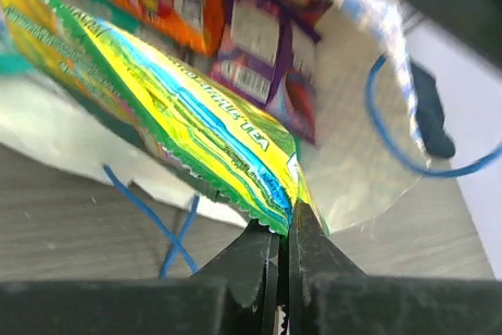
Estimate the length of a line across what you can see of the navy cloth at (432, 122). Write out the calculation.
Real size ≈ 16.3 cm
Opposite edges: (414, 62), (443, 158)
Apparent size = sqrt((443 - 414)^2 + (158 - 62)^2) = 100 px
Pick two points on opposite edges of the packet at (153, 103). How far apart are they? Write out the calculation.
Real size ≈ 2.4 cm
Opposite edges: (136, 132), (180, 62)
Apparent size = sqrt((180 - 136)^2 + (132 - 62)^2) = 83 px
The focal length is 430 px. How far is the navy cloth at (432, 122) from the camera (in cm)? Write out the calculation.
Depth = focal length * real size / apparent size = 430 * 16.3 / 100 = 70.1 cm
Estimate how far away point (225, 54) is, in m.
0.363
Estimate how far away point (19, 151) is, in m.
0.277
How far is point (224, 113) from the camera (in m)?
0.120
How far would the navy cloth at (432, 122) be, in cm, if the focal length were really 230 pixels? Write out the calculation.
Depth = focal length * real size / apparent size = 230 * 16.3 / 100 = 37.5 cm
